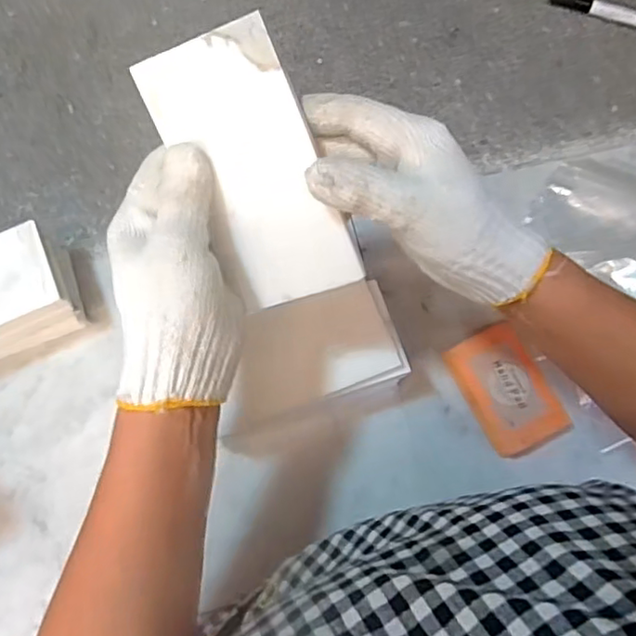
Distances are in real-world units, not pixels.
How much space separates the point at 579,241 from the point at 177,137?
0.389 m

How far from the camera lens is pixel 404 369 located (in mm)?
459

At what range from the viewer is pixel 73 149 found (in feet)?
1.950

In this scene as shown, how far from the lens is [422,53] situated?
627 millimetres

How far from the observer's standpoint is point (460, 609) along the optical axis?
247 millimetres

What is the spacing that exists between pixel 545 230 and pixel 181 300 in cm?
38.8

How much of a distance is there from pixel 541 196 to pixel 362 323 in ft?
0.807

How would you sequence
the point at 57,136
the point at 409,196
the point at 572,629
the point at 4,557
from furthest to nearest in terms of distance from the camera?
1. the point at 57,136
2. the point at 4,557
3. the point at 409,196
4. the point at 572,629

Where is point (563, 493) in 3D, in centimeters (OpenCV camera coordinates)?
(11.0, 7.5, 29.4)

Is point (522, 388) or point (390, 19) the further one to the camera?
point (390, 19)

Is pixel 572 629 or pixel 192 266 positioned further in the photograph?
pixel 192 266

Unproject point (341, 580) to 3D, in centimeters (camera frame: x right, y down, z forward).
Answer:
(0.9, 11.0, 28.3)

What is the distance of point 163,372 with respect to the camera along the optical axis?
29.8 centimetres

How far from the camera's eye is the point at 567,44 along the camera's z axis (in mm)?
633

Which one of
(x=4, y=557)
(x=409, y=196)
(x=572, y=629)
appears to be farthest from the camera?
(x=4, y=557)

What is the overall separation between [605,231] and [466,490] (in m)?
0.255

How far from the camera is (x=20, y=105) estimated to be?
23.91 inches

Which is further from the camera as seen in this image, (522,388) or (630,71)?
(630,71)

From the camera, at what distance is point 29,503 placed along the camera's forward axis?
1.692 ft

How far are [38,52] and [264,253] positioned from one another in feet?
1.581

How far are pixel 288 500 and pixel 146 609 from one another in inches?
8.65

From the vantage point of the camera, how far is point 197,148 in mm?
304

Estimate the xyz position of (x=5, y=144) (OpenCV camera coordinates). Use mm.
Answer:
(-326, -182, 593)
